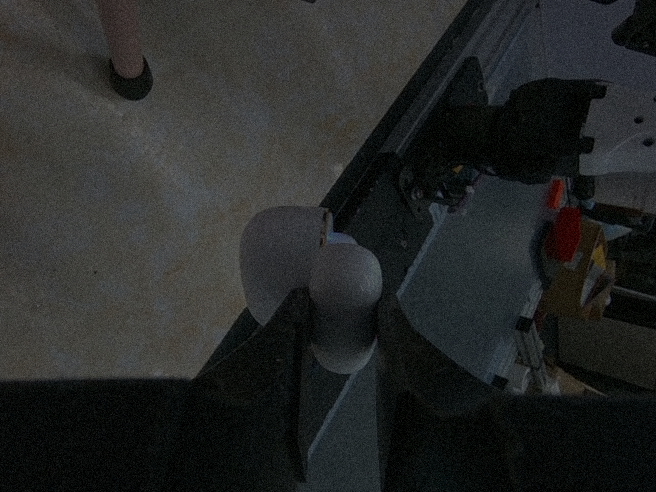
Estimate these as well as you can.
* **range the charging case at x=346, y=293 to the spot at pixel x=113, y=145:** 17.5 centimetres
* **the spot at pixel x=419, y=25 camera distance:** 42.1 centimetres
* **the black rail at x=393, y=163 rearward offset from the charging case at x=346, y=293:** 29.6 centimetres
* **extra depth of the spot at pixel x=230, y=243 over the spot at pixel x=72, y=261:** 7.2 centimetres
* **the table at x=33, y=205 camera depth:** 21.5 centimetres
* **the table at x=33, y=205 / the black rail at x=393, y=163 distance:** 29.7 centimetres
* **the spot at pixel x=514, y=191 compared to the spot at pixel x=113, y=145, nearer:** the spot at pixel x=113, y=145
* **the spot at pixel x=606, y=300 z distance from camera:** 347.5 centimetres
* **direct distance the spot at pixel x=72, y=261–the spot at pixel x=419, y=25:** 36.5 centimetres
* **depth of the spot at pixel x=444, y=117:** 45.9 centimetres
